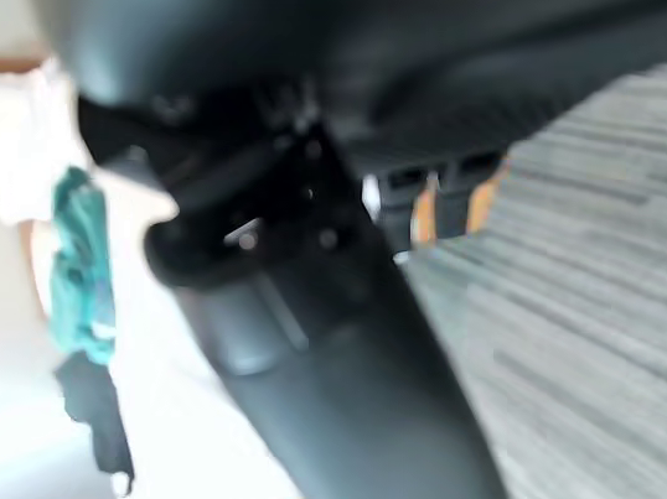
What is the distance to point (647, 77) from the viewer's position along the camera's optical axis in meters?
0.557

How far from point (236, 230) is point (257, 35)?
0.098 feet

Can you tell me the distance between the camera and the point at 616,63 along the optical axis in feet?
0.210

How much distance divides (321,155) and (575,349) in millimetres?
771

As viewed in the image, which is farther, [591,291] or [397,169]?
[591,291]

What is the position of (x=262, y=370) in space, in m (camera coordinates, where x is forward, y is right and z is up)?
(0.063, -0.012, -0.021)

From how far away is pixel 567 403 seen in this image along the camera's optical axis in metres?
0.705

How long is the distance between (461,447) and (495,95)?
0.211 feet

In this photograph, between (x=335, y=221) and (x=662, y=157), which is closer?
(x=335, y=221)

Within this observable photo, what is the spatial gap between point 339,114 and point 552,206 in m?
0.720

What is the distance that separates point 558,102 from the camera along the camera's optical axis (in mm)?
74

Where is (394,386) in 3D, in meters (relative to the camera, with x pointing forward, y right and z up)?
(0.068, 0.011, -0.025)

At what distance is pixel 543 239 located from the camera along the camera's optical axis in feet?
2.292

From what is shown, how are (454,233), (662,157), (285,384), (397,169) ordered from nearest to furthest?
(285,384) → (397,169) → (454,233) → (662,157)

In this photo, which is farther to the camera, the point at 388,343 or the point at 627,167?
the point at 627,167

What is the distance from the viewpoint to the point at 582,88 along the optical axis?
71mm

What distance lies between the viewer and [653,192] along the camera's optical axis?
573 mm

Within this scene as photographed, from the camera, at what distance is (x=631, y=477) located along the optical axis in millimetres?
641

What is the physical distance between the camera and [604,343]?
64.9cm

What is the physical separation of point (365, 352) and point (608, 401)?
2.557 ft

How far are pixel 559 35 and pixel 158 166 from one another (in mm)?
64

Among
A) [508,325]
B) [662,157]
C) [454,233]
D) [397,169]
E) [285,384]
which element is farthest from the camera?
[508,325]

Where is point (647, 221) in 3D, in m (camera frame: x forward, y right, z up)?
(0.584, 0.461, 0.042)
